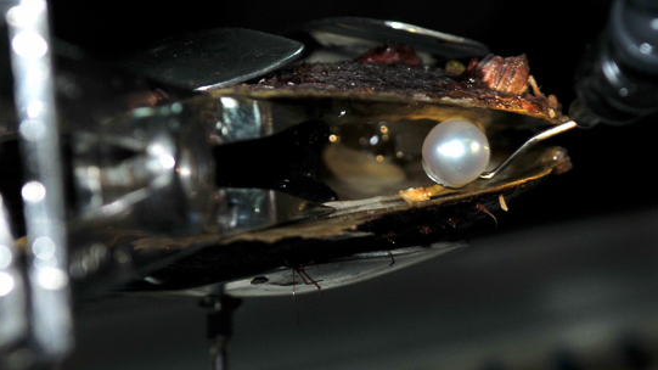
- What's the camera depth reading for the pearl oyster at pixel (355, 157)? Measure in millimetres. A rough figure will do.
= 272
